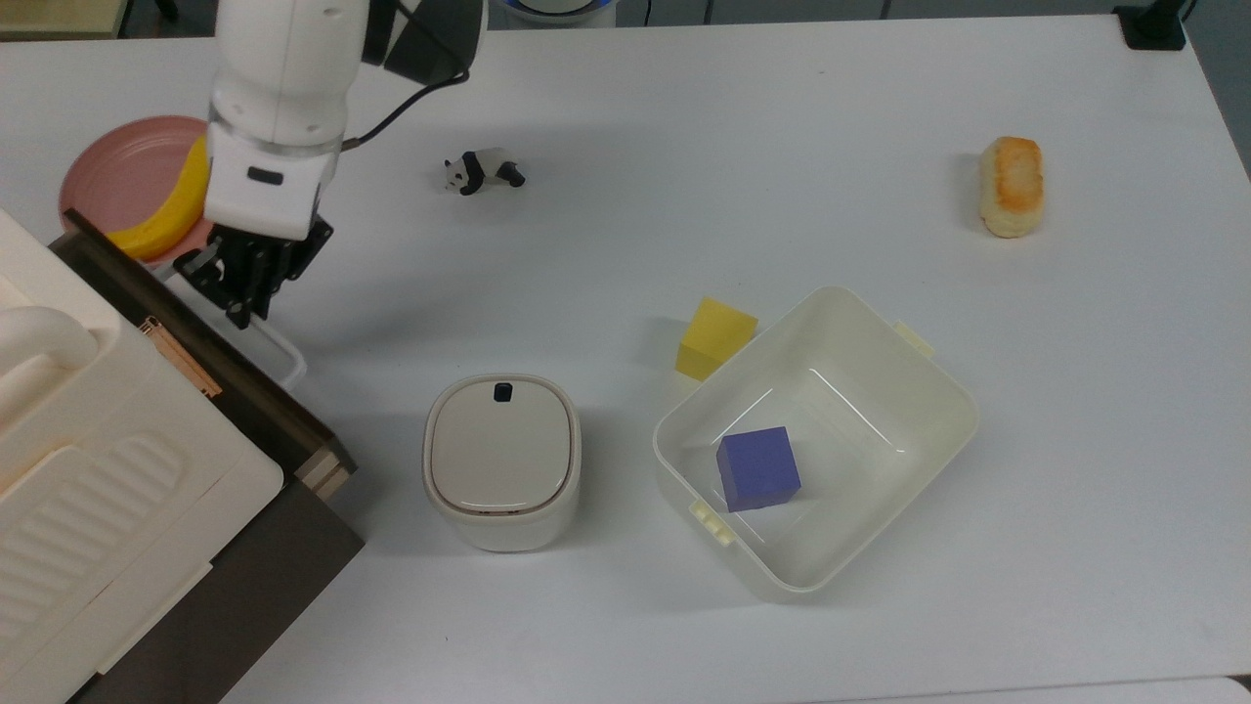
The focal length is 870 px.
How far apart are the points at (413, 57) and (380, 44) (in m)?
0.024
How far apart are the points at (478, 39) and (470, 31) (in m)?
0.013
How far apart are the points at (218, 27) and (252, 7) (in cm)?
4.4
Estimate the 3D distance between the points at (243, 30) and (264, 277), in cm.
26.2
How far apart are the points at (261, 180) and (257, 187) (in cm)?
0.6
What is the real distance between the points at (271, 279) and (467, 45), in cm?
25.6
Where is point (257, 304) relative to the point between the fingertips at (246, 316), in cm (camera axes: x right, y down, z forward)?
1.2, -1.0, -0.8
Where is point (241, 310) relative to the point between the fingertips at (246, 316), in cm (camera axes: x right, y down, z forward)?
0.8, -0.4, -2.7
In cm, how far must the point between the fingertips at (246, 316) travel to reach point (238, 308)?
3.3
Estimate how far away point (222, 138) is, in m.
0.566
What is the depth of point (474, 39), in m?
0.629
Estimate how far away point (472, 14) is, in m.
0.614
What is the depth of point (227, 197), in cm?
55.3
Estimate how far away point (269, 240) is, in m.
0.639
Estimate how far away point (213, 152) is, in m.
0.564
